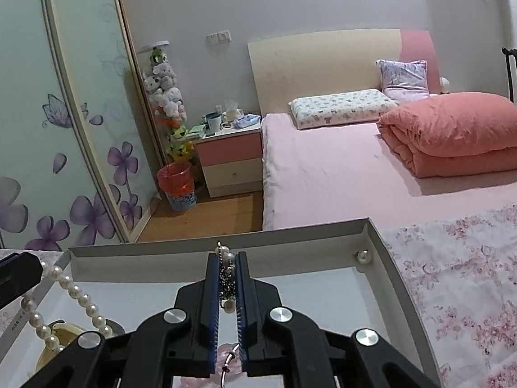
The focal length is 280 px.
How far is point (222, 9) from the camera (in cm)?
170.8
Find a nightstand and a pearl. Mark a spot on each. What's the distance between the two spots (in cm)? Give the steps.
Nightstand: at (231, 156), depth ~ 184.2 cm
Pearl: at (29, 304), depth ~ 11.2 cm
Offset across the image ~ 32.2 cm
Depth offset = 184.2 - 11.2 = 173.0 cm
Total distance = sqrt(offset across the image**2 + depth offset**2) = sqrt(32.2**2 + 173.0**2) = 176.0 cm
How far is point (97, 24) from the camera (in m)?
1.47
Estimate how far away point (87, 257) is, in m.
0.28
